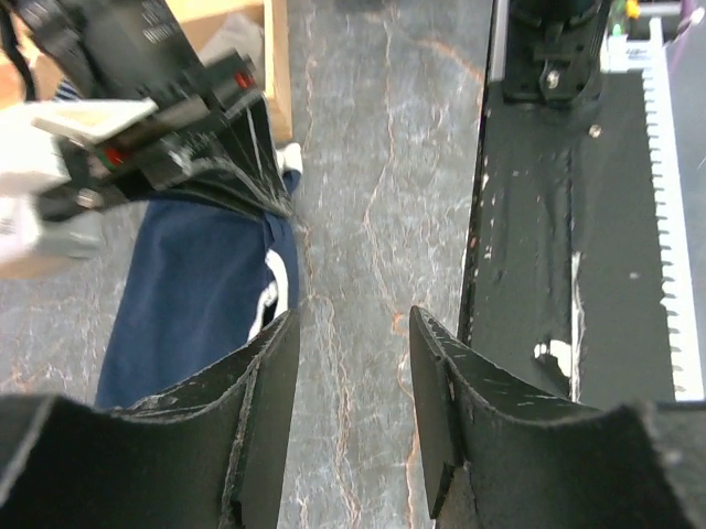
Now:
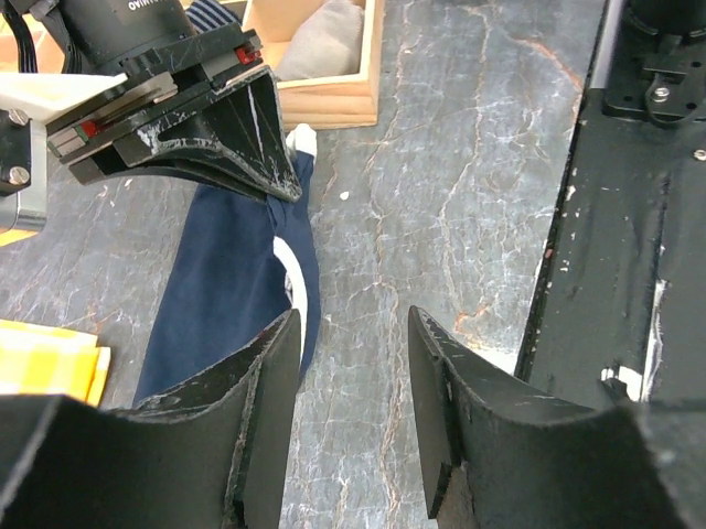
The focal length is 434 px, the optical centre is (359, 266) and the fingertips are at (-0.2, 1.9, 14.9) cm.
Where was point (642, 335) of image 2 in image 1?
[566, 307]
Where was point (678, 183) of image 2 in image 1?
[579, 160]
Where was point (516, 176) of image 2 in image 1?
[433, 173]
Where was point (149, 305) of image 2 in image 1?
[80, 355]
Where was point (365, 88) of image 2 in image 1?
[275, 105]
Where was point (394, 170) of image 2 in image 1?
[315, 181]
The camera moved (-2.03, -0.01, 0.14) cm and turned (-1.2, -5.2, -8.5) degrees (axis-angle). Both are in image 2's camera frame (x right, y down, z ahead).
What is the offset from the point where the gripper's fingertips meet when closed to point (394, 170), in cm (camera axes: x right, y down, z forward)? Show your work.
In image 1: (315, 181)
Lens distortion: small
Corrected for the turn = (315, 181) rotated by (1.2, 5.2, 8.5) degrees = (368, 169)
Shift in x = 368 - 394 = -26 px
Pixels from centre = 368 - 359 = 9 px
Depth = (focal length * move right - pixels from centre * move ahead) / shift = (434 * (-2.03) - 9 * 0.14) / (-26) = (-881.02 - 1.26) / (-26) = -882.28 / (-26) = 33.9 cm
Right of the camera = (x - centre x) * depth / focal length = (394 - 359) * 33.9 / 434 = 2.7 cm
Down from the camera = (y - centre y) * depth / focal length = (170 - 266) * 33.9 / 434 = -7.5 cm
Offset = (right, down, depth) - fingertips = (2.7, -7.5, 33.9) - (-0.2, 1.9, 14.9) = (2.9, -9.4, 19.0) cm
Between the fingers? no
